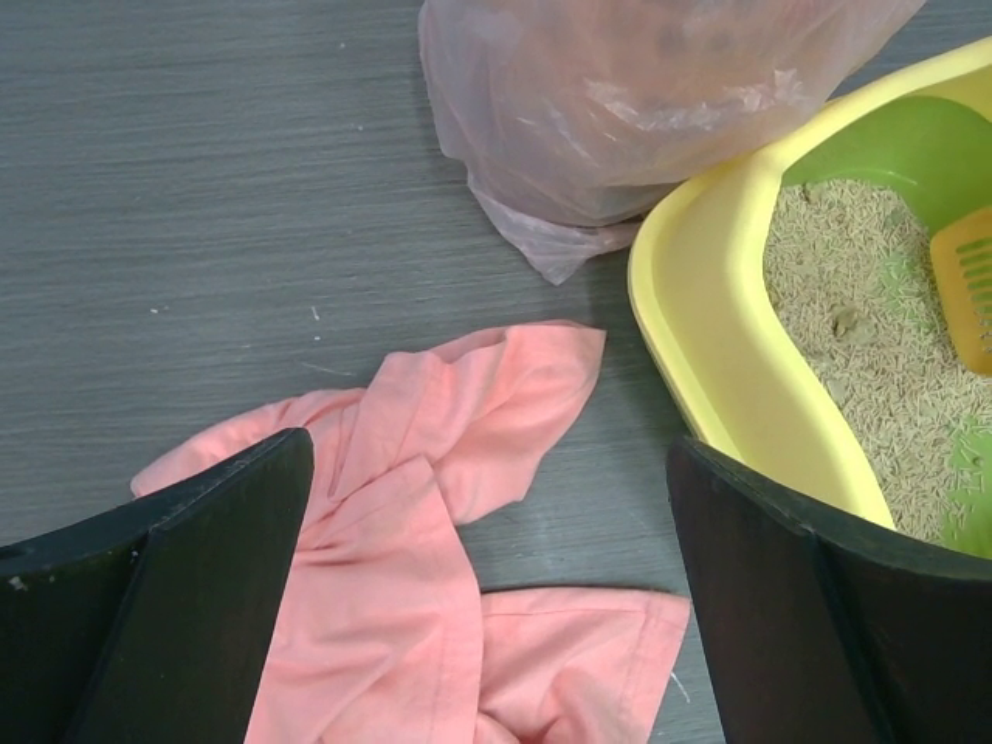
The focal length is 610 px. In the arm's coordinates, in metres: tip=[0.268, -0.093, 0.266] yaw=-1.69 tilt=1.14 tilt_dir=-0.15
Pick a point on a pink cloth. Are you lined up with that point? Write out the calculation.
Pink cloth: pixel (391, 651)
Where the gripper would land if lowered vertically: (469, 498)
Error right in the image ≈ -0.042 m
Error up in the image ≈ -0.085 m
Image right, in the arm's axes = (cos(yaw), sin(yaw)) = (cos(-1.69), sin(-1.69)) = (-0.119, -0.993)
Image up, in the arm's axes = (-sin(yaw), cos(yaw)) = (0.993, -0.119)
Move = error right * image right + error up * image up = -0.042 * (-0.119, -0.993) + (-0.085) * (0.993, -0.119) = (-0.079, 0.052) m
Target = tip + move = (0.268, -0.093) + (-0.079, 0.052) = (0.189, -0.041) m
Distance to move = sqrt((-0.079)^2 + 0.052^2) = 0.095 m
Lined up (within 0.02 m)? 0.095 >= 0.02, so no
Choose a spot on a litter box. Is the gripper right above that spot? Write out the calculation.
Litter box: pixel (910, 132)
Where the gripper would land if lowered vertically: (469, 498)
Error right in the image ≈ 0.283 m
Error up in the image ≈ 0.234 m
Image right, in the arm's axes = (cos(yaw), sin(yaw)) = (cos(-1.69), sin(-1.69)) = (-0.119, -0.993)
Image up, in the arm's axes = (-sin(yaw), cos(yaw)) = (0.993, -0.119)
Move = error right * image right + error up * image up = 0.283 * (-0.119, -0.993) + 0.234 * (0.993, -0.119) = (0.199, -0.309) m
Target = tip + move = (0.268, -0.093) + (0.199, -0.309) = (0.467, -0.402) m
Distance to move = sqrt(0.199^2 + (-0.309)^2) = 0.368 m
Lined up (within 0.02 m)? 0.368 >= 0.02, so no
